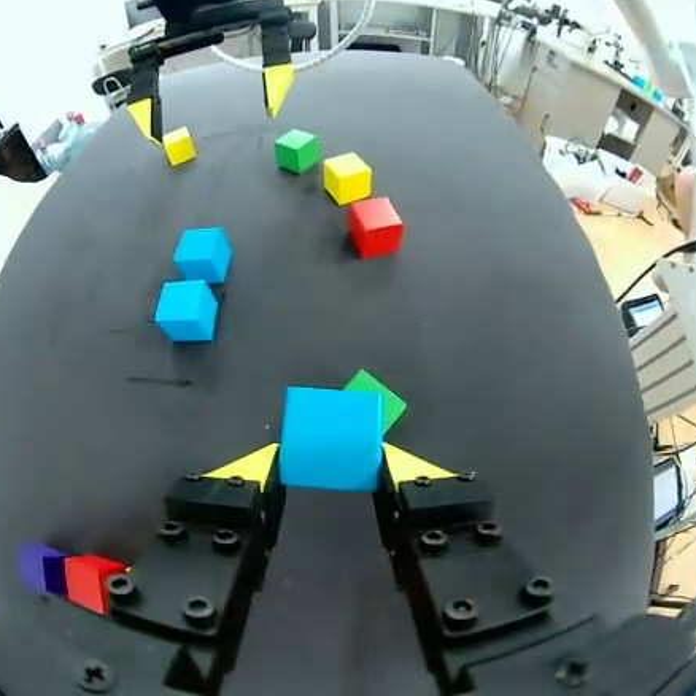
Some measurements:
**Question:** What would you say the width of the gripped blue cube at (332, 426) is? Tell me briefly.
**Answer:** Maybe 0.030 meters.

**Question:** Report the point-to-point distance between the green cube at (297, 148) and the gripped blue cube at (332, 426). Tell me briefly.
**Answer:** Somewhere around 0.258 meters.

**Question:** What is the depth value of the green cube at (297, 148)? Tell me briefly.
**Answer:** 0.272 meters from the camera.

